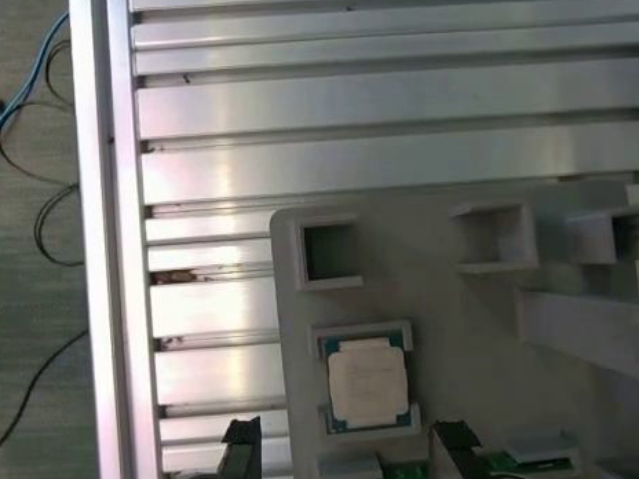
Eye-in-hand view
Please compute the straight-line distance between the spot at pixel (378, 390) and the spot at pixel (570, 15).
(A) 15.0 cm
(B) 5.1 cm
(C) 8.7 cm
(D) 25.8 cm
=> D
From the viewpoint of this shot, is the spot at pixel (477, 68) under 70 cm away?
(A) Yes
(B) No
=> A
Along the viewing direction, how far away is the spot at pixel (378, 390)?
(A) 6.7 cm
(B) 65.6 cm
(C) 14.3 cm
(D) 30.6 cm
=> D
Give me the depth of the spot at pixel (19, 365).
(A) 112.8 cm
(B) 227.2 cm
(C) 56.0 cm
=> A
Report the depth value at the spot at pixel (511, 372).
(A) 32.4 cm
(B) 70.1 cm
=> A
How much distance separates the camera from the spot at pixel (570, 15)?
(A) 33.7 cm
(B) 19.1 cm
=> A
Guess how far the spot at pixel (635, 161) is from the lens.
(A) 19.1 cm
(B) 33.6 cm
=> B
